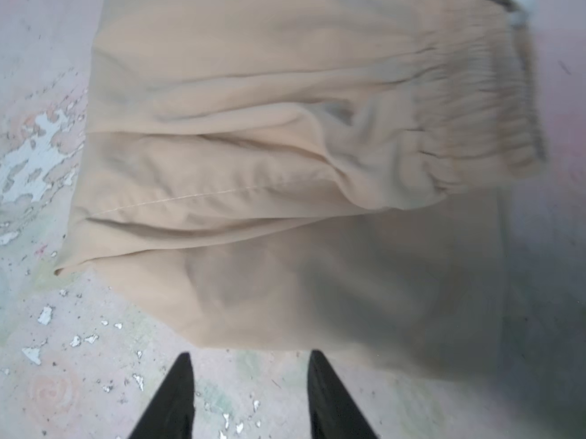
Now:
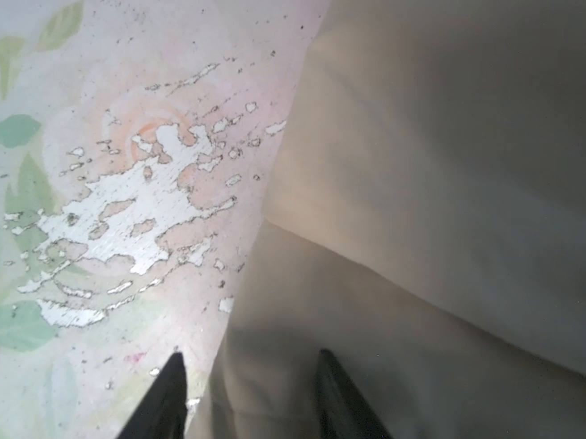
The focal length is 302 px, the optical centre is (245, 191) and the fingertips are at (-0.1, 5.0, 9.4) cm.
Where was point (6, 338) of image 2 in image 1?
out of view
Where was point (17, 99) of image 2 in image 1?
out of view
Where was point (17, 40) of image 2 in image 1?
out of view
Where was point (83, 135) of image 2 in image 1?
out of view
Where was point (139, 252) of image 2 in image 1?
[34, 190]
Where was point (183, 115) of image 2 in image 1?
[48, 106]
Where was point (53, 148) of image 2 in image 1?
out of view
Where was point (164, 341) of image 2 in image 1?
[56, 234]
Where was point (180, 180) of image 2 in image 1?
[52, 141]
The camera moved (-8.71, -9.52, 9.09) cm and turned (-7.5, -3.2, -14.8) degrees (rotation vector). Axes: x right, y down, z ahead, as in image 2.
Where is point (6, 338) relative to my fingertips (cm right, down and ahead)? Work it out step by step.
Same point in image 1: out of view, so can't triangulate
Depth by eye ≈ 14.2 cm
Right of the camera ≈ -11.3 cm
Down from the camera ≈ 6.5 cm
From the fingertips = (right, down, depth) - fingertips = (-11.3, 6.5, 14.2) - (-0.1, 5.0, 9.4) = (-11.2, 1.5, 4.8) cm
Between the fingers? no
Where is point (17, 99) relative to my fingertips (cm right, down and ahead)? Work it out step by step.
Same point in image 1: out of view, so can't triangulate
Depth by eye ≈ 15.1 cm
Right of the camera ≈ -11.5 cm
Down from the camera ≈ -4.3 cm
From the fingertips = (right, down, depth) - fingertips = (-11.5, -4.3, 15.1) - (-0.1, 5.0, 9.4) = (-11.4, -9.3, 5.7) cm
Between the fingers? no
